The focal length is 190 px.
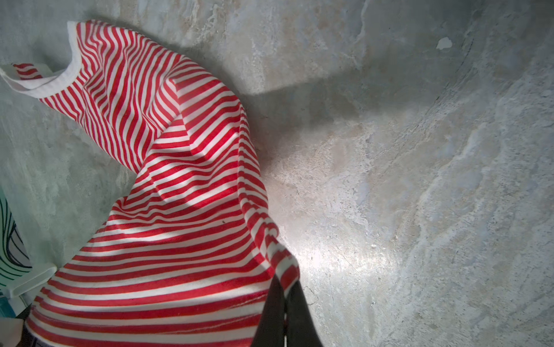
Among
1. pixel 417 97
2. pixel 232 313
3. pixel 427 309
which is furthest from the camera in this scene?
pixel 427 309

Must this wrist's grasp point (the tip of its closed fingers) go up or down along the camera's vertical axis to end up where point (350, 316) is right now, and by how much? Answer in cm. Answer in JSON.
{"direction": "down", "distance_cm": 8.6}

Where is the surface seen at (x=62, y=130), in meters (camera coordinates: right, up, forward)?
(-0.348, 0.058, 0.305)

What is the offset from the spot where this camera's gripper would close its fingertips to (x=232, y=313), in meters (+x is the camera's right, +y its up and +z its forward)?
(-0.031, -0.032, 0.026)

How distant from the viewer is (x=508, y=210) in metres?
0.138

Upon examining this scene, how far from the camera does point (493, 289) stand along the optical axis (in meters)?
0.150

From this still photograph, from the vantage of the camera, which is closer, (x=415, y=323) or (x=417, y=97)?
(x=417, y=97)

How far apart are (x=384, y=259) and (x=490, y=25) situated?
0.568 ft

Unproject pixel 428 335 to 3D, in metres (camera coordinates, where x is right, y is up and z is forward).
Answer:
(0.128, -0.138, 0.173)

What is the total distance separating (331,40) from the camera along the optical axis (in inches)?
6.12

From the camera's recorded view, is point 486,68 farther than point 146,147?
No

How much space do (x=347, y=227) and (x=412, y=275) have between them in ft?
0.211

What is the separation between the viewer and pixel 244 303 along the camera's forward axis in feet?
0.390

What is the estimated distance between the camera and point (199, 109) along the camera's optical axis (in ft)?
0.615

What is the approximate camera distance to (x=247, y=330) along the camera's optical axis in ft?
0.200

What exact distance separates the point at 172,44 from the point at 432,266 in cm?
31.5

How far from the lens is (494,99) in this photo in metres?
0.129

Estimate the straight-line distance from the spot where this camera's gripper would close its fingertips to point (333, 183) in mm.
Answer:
102

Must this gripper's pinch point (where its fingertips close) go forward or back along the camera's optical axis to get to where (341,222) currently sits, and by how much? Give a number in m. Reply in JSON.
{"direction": "forward", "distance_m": 0.086}

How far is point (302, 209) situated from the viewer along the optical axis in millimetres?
191

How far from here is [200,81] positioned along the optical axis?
0.188m

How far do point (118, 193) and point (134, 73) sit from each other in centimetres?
16.9

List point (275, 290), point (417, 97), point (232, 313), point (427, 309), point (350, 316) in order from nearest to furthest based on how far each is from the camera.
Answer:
point (275, 290) < point (232, 313) < point (417, 97) < point (427, 309) < point (350, 316)

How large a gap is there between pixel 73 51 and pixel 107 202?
0.195 metres

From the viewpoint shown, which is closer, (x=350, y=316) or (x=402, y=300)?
(x=402, y=300)

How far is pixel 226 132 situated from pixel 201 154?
0.036 metres

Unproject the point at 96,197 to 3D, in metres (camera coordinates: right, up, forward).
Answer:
(-0.300, -0.040, 0.310)
